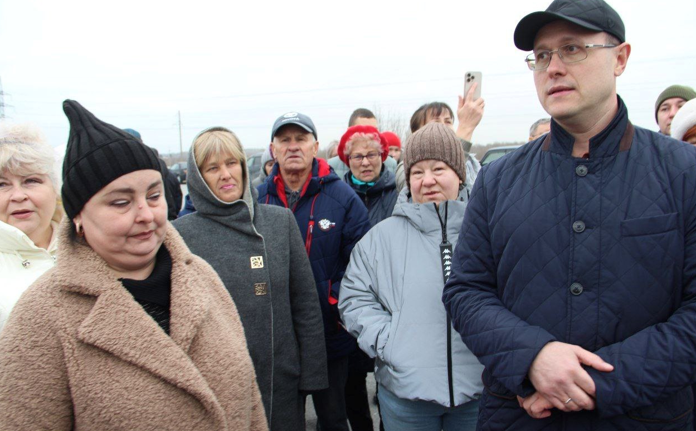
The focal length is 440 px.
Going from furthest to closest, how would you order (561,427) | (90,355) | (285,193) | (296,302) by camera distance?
(285,193) > (296,302) > (561,427) > (90,355)

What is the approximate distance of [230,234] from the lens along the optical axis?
237 cm

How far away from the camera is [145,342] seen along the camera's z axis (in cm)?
135

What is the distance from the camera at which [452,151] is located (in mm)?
2467

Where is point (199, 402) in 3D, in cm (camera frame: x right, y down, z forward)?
(-48, 61, 142)

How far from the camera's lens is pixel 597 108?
1520 mm

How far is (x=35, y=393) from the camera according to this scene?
121 cm

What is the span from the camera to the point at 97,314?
4.29 feet

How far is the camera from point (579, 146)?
1627 mm

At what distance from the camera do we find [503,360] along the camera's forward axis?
1526 mm

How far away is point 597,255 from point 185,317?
138 cm

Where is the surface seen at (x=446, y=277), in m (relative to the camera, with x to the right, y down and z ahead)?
(0.49, 0.31, 2.17)

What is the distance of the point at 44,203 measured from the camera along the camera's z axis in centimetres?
214

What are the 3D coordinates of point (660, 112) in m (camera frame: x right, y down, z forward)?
(3.05, -1.01, 4.30)

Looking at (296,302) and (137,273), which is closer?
(137,273)

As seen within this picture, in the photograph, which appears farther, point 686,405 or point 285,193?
point 285,193

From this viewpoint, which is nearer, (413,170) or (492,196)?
(492,196)

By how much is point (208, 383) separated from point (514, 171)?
137 cm

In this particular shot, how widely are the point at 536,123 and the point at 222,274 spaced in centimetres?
416

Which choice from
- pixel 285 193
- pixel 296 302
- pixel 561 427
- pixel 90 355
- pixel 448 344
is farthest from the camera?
pixel 285 193

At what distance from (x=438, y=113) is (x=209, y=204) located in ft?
7.91

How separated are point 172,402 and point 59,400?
303 mm

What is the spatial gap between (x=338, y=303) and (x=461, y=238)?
0.90 meters
